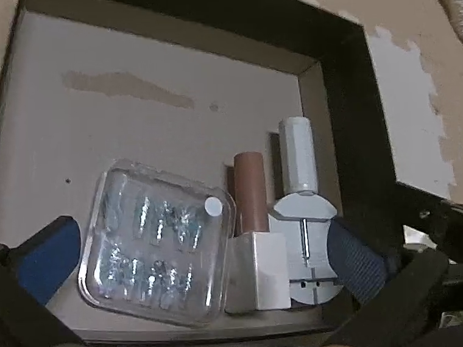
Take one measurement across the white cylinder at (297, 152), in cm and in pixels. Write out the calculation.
Actual size ≈ 4.6 cm
Edges: (294, 117), (301, 193)
Apparent size = √((301 − 294)² + (193 − 117)²) = 76 px
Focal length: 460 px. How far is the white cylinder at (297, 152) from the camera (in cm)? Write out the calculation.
Distance = focal length × actual size ÷ apparent size = 460 × 4.6 ÷ 76 = 27.8 cm
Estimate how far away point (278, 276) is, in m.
0.21
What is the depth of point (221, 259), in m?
0.23
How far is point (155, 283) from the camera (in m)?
0.21
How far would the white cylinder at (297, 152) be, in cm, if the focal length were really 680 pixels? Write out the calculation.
Distance = focal length × actual size ÷ apparent size = 680 × 4.6 ÷ 76 = 41.2 cm
